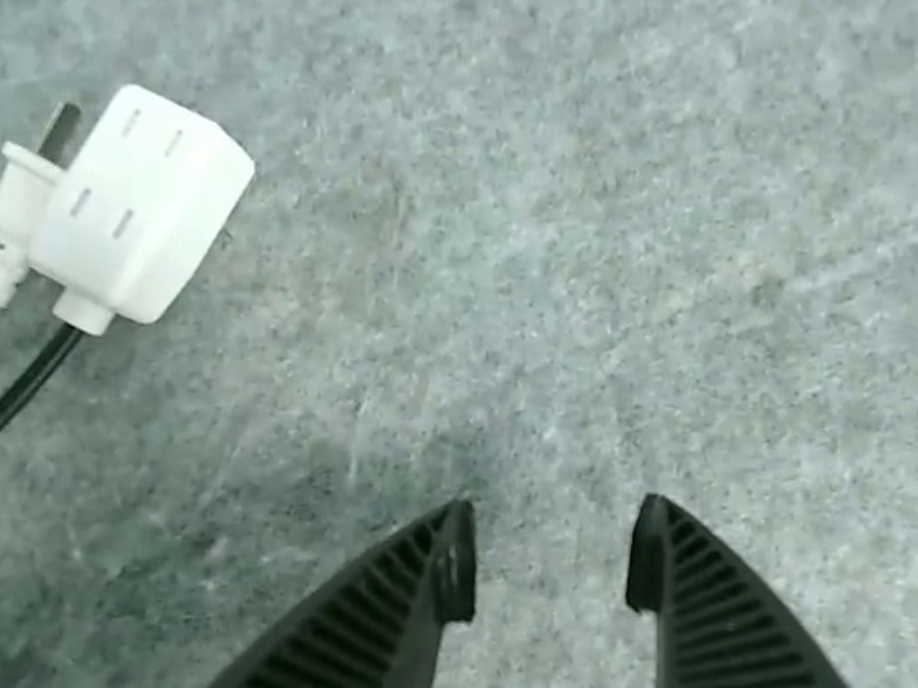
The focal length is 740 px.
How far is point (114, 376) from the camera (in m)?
0.18
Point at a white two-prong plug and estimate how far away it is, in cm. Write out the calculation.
Location: (123, 225)
Edge pixels: (82, 329), (147, 91)
Apparent size = sqrt((147 - 82)^2 + (329 - 91)^2) = 247 px
Real size ≈ 5.7 cm
Distance = focal length * real size / apparent size = 740 * 5.7 / 247 = 17.1 cm
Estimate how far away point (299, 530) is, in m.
0.17
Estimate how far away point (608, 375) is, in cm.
17.4
